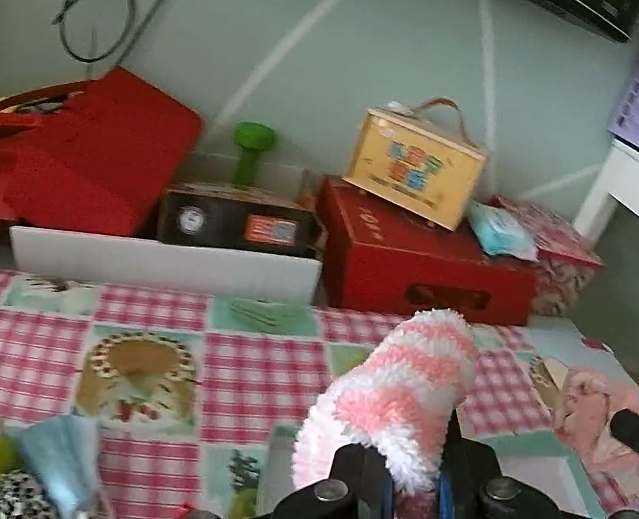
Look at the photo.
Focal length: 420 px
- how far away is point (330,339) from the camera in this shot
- 43.6 centimeters
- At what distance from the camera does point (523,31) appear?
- 62.8 centimeters
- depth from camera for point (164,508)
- 24.9 centimeters
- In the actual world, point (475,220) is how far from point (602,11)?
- 43.0 centimeters
